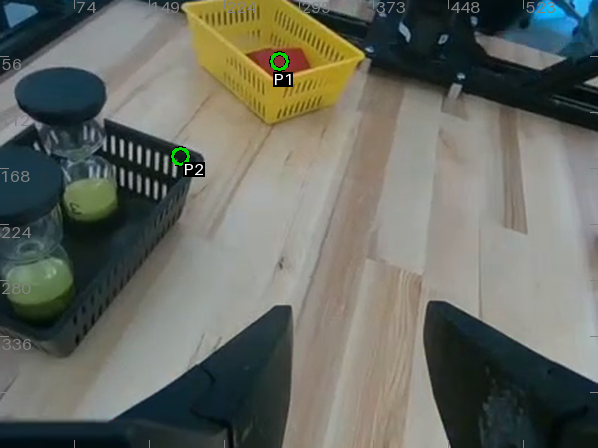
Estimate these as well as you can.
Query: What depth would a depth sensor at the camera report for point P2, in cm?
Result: 31.9
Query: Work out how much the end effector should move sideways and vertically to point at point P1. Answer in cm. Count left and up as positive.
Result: [5.3, 6.1]
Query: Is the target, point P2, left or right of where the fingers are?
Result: left
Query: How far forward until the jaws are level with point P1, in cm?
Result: 40.3
